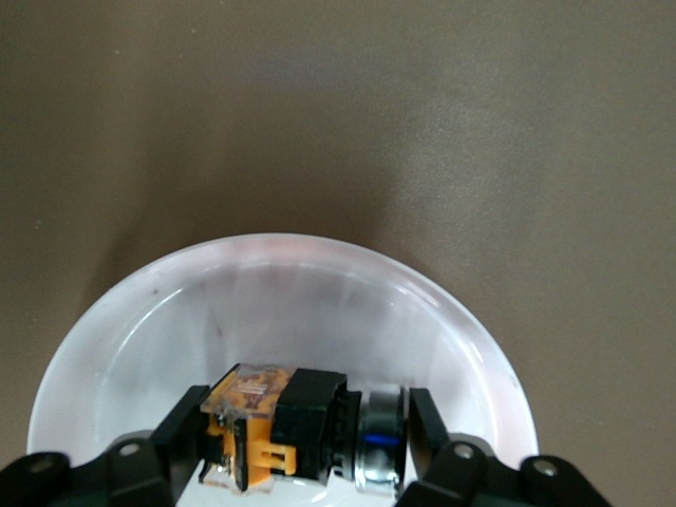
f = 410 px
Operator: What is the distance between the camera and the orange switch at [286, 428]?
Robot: 0.124 m
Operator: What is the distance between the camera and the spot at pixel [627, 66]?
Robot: 0.141 m
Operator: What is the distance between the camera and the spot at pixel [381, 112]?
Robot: 0.145 m
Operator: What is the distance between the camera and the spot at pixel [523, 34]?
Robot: 0.139 m
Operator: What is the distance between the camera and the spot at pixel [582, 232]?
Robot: 0.151 m
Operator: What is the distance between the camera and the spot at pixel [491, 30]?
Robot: 0.139 m
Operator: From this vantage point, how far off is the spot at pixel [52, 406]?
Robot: 0.152 m
